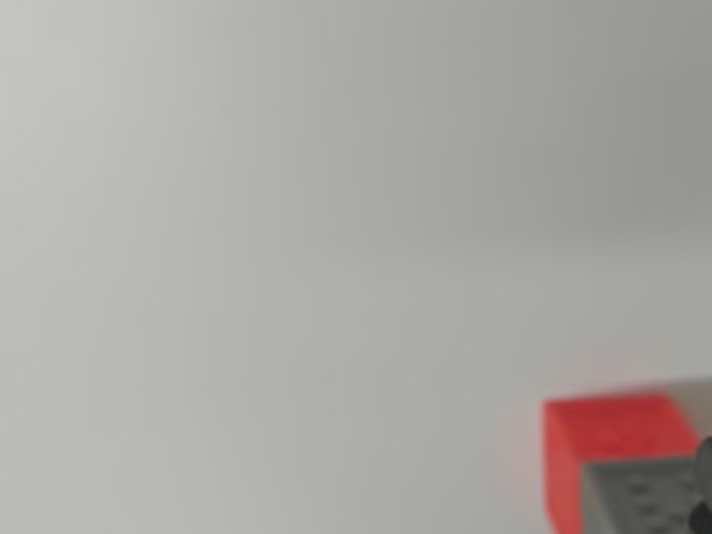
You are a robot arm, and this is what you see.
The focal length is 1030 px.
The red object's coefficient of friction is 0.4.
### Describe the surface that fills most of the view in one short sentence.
It is a smooth, plain, pale grey or off-white surface.

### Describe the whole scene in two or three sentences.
Most of the view is a plain, pale grey surface with soft shading and nothing on it. In the lower right corner there is a red block-like object, with a dark grey, bumpy-textured piece in front of it. The picture is somewhat blurry, and the items in the corner are partly cut off by the edge.

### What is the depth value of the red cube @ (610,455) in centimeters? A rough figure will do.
42

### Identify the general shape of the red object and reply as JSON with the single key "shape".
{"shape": "block"}

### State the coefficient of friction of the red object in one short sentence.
The red object's coefficient of friction is 0.4.

